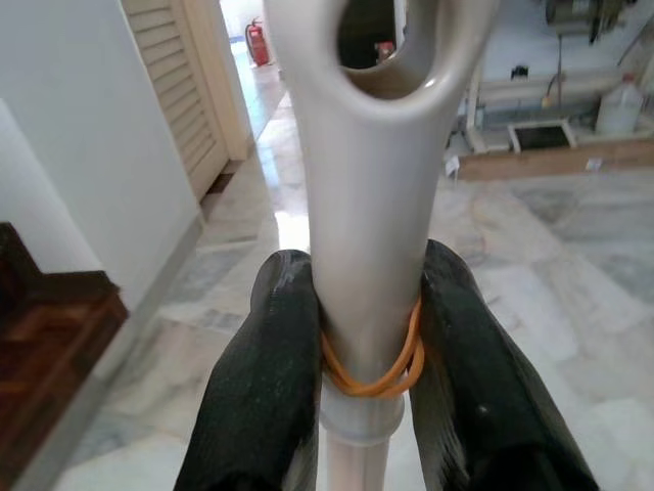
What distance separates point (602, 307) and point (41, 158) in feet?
4.558

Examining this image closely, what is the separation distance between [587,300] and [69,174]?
1336 mm

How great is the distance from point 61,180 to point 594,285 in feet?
4.511

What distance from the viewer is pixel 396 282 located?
72mm

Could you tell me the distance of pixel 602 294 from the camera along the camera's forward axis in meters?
1.106

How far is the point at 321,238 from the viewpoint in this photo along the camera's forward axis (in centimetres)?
7.1

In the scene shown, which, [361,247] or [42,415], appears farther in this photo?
[42,415]

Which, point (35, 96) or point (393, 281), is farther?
point (35, 96)

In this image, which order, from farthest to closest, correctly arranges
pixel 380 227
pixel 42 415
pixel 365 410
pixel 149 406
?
pixel 149 406 > pixel 42 415 > pixel 365 410 > pixel 380 227

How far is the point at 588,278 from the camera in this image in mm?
1159

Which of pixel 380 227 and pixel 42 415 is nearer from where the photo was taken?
pixel 380 227

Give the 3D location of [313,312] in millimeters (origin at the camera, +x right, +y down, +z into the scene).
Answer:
(-3, 12, 73)

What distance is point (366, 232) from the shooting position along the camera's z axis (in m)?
0.065

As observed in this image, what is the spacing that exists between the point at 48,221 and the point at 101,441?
531 mm

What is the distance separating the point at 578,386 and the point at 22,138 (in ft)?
4.298

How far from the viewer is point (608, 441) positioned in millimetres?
825

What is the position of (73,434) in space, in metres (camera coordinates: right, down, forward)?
(-0.576, 0.426, 0.937)

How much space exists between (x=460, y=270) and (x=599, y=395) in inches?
40.09

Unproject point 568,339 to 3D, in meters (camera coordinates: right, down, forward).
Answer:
(0.576, 0.228, 1.005)

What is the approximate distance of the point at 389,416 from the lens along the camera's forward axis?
0.099 m

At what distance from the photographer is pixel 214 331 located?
3.912ft

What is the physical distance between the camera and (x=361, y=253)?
67mm

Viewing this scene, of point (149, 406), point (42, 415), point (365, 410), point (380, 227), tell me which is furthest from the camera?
point (149, 406)
